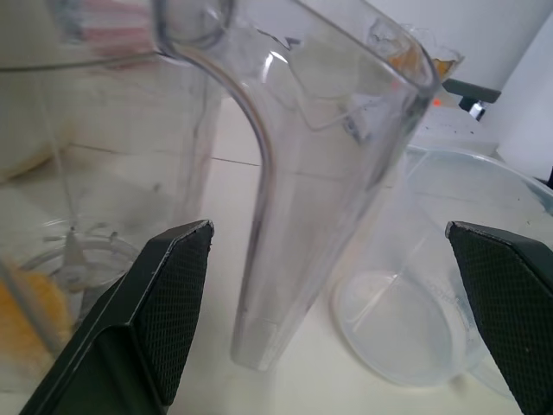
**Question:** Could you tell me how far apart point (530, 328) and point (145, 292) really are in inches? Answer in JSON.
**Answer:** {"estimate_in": 3}

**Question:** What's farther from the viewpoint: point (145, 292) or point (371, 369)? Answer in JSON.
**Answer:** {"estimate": "point (371, 369)"}

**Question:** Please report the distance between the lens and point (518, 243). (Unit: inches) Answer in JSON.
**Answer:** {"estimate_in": 3}

